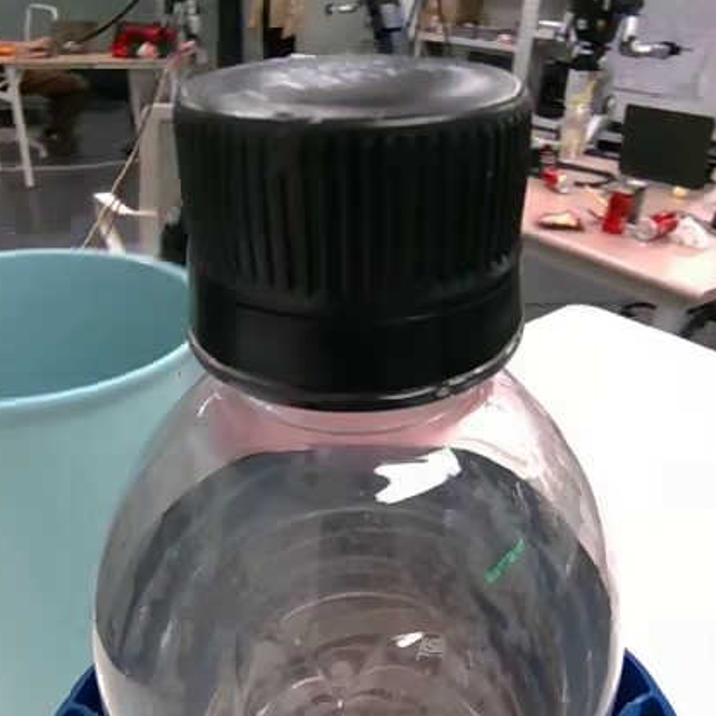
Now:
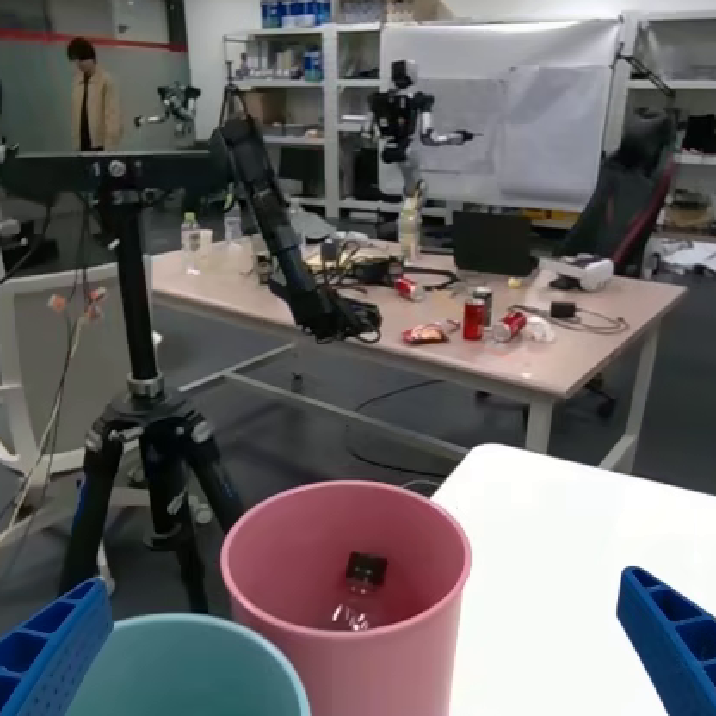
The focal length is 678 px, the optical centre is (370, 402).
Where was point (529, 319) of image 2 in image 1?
[681, 221]
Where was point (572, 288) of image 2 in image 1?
out of view
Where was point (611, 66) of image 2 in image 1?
out of view
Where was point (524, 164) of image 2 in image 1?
out of view
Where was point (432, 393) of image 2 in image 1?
hidden
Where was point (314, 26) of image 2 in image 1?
out of view
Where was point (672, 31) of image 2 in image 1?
out of view
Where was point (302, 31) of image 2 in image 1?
out of view
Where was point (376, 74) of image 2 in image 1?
out of view
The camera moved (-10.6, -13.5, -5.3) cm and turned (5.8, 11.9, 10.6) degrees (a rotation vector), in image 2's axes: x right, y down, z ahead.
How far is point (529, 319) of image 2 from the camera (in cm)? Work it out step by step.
Match in image 1: (681, 221)
Lens distortion: small
Without the rotation = (681, 221) rotated by (-5.8, -11.9, -10.6) degrees = (490, 265)
Disparity in y = 265 − 319 = -54 px
Pixels from centre = 265 − 402 = -137 px
Depth = (focal length × move down − pixels from centre × move ahead) ÷ disparity = (678 × (-13.5) − (-137) × (-5.3)) ÷ (-54) = (-9153 − 726.1) ÷ (-54) = -9879.1 ÷ (-54) = 182.9 cm
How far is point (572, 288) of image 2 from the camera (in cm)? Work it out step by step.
Match in image 1: out of view, so can't triangulate
Estimated depth ≈ 222.5 cm
